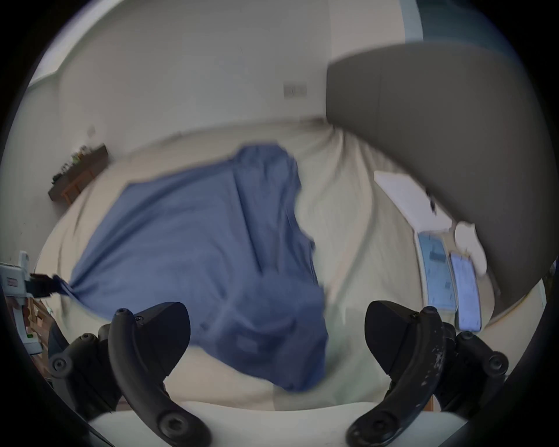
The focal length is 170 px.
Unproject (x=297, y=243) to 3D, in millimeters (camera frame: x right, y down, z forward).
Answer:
(27, 31, 259)

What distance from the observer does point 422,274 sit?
0.20 meters

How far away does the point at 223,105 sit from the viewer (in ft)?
3.40

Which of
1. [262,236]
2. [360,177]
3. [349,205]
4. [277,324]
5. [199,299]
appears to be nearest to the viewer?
[277,324]

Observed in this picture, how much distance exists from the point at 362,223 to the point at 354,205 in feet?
0.19

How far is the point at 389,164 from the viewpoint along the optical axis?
0.50 meters

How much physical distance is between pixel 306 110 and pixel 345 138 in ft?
2.06

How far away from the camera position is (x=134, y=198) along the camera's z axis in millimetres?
399

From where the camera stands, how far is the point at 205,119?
109.2 centimetres

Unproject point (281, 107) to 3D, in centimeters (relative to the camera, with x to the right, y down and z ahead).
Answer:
(1.5, -91.9, 109.7)

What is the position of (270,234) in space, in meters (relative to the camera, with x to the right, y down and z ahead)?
(-0.016, 0.018, 0.281)

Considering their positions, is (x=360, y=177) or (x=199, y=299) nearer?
(x=199, y=299)

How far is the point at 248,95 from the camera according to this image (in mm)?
1005

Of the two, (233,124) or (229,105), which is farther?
(233,124)

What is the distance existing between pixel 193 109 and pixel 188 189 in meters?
1.12

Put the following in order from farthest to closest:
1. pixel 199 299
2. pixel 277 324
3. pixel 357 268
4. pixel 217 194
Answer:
pixel 217 194 → pixel 357 268 → pixel 199 299 → pixel 277 324

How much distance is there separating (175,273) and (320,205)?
30.0cm

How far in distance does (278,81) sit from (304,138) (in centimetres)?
71.0

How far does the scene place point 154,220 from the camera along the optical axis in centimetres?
32.6

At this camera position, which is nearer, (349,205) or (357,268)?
(357,268)

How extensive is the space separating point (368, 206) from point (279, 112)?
118.4 centimetres

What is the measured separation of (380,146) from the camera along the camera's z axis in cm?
55.2

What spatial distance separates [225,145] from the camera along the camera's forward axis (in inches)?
27.29
